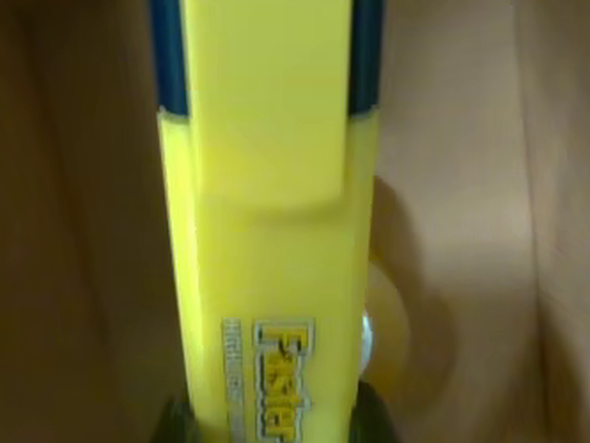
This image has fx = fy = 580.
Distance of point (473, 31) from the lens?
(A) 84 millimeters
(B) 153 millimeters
(B) 153 millimeters
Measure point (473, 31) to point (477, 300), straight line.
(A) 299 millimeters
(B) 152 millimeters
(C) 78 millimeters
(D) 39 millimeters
(C) 78 millimeters
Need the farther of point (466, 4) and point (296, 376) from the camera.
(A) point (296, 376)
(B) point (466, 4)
(B) point (466, 4)
